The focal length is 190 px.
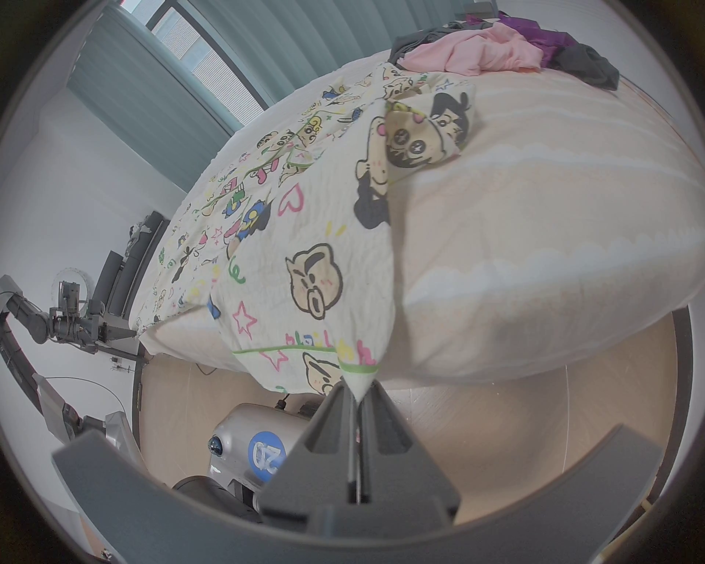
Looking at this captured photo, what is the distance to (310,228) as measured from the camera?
99 mm

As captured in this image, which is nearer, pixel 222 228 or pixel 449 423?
pixel 222 228

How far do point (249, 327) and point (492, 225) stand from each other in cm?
16.0

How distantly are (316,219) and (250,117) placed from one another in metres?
2.089

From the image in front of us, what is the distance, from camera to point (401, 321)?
0.091 m

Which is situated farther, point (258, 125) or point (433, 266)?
point (258, 125)

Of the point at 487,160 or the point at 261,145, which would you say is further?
the point at 261,145

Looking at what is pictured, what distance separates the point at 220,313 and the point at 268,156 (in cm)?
23.8

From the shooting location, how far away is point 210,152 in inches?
56.57

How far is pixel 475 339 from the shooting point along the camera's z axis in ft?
0.256

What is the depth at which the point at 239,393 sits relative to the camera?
23.37 inches

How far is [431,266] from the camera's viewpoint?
0.087m

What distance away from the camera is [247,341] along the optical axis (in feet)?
0.402

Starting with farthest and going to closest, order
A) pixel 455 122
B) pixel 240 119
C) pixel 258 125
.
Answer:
pixel 240 119 → pixel 258 125 → pixel 455 122

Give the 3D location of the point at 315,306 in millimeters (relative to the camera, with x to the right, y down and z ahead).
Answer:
(-18, 12, 95)

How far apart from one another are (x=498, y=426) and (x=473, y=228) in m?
0.466

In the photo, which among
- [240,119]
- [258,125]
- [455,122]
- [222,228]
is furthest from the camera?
[240,119]

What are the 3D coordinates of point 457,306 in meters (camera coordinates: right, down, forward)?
(0.049, 0.011, 0.081)

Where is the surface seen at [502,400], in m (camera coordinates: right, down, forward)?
(0.332, 0.261, 0.304)

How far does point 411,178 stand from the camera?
113mm

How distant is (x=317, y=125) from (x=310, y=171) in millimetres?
200

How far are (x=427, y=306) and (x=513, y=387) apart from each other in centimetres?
44.9

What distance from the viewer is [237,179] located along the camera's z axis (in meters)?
0.293
